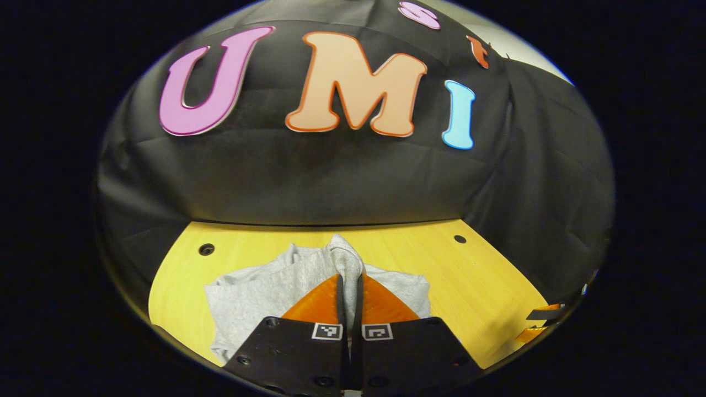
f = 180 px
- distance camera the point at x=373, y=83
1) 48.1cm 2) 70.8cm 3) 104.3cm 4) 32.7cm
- 4
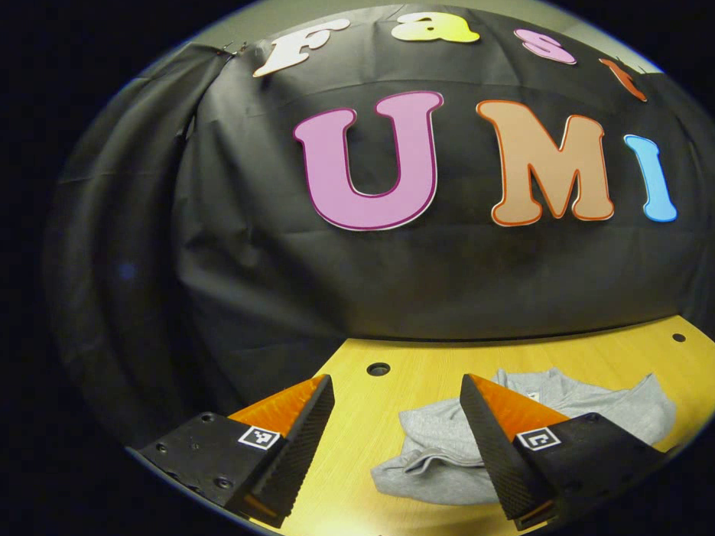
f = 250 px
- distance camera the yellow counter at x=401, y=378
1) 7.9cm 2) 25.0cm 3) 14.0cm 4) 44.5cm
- 4
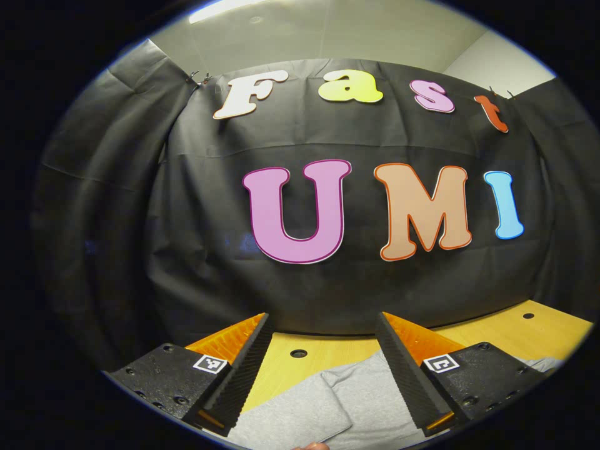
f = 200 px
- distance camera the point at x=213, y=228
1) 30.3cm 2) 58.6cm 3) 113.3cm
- 2
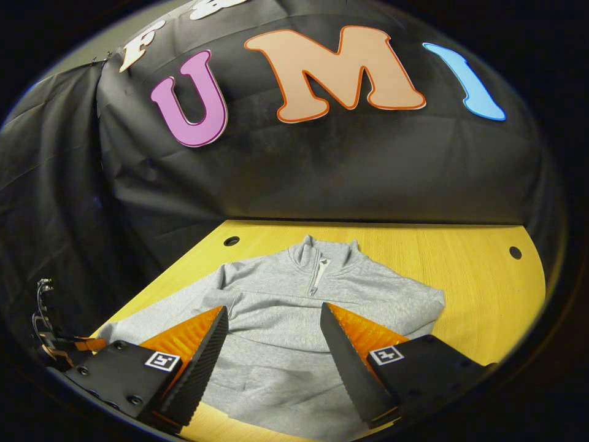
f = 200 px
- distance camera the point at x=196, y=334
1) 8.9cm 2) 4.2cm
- 1
